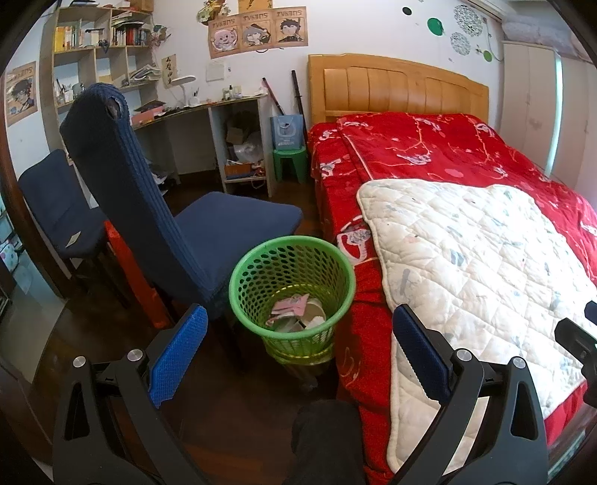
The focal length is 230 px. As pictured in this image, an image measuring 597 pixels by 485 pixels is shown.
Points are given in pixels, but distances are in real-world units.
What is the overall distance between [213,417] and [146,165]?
78.9 centimetres

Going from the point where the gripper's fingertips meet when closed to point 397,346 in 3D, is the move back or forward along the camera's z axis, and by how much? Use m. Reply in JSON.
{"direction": "forward", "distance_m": 0.161}

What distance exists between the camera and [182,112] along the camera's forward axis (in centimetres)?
136.8

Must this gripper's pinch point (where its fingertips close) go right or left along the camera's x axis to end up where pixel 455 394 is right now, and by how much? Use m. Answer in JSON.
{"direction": "right", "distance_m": 0.046}

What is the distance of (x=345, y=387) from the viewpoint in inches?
13.23

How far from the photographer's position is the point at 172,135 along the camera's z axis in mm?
1842

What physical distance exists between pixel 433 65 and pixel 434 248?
6.685 feet

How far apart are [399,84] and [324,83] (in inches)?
24.92

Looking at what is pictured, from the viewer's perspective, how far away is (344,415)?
26.8 cm

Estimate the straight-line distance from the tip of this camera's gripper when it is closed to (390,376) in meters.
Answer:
0.250

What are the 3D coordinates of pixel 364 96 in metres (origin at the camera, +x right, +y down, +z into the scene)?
(0.510, -1.150, 1.522)

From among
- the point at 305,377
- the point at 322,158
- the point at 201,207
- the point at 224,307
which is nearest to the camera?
the point at 224,307

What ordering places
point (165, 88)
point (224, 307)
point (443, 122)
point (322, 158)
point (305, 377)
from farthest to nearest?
point (165, 88) → point (443, 122) → point (322, 158) → point (305, 377) → point (224, 307)

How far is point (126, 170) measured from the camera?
23.5 centimetres

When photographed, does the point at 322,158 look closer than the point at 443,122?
Yes

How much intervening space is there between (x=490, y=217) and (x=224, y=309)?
2.509 ft

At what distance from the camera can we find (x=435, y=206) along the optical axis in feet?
1.722

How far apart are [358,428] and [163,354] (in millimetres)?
314

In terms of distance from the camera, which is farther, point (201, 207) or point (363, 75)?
point (363, 75)

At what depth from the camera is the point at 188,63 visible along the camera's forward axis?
55.55 inches

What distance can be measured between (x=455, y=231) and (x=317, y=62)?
1.675 meters

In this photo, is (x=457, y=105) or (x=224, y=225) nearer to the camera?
(x=224, y=225)

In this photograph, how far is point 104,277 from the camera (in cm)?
78.8

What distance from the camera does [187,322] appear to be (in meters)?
0.088

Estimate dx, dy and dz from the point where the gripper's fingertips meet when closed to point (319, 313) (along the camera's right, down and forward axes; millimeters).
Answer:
(50, 157, 455)

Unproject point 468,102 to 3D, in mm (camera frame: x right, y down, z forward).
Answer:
(1565, -1283, 1408)

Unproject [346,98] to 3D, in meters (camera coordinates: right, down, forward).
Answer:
(0.362, -1.126, 1.544)
